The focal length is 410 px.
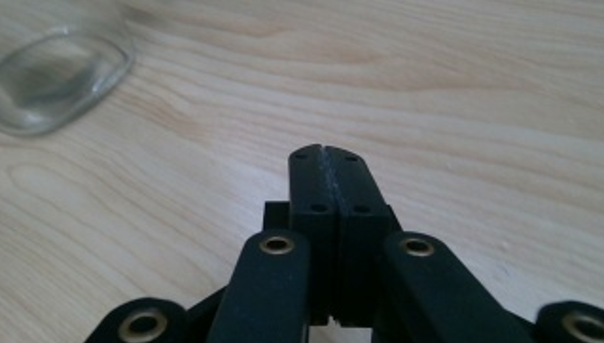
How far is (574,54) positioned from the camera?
19.7cm

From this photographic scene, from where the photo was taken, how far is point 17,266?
140 millimetres

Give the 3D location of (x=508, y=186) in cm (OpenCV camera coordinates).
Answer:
(7.6, 0.6, 15.4)

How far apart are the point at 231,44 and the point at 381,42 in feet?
0.249

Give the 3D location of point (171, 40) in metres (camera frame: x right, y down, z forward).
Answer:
(-0.069, -0.069, 0.215)

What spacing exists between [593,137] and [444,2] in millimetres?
106

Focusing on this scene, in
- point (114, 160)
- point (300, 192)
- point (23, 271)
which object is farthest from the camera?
point (114, 160)

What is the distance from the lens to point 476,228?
14.4cm

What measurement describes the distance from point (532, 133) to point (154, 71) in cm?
17.3

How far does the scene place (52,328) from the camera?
0.127 m

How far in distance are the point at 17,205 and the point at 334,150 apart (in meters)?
0.127

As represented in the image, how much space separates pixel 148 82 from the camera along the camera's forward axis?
7.69 inches

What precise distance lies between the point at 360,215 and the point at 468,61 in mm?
148

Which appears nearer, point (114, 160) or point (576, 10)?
point (114, 160)

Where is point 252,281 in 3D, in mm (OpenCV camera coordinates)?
(-8, 17, 64)

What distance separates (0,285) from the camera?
0.445 feet

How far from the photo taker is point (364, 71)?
0.195 m

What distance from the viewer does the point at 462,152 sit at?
16.4 cm

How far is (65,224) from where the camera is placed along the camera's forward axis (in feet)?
0.490

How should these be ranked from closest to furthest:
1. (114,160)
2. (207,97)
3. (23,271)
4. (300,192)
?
(300,192) < (23,271) < (114,160) < (207,97)

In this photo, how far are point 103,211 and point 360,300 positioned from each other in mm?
113

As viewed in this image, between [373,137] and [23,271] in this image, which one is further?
[373,137]

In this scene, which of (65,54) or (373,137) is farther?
(65,54)
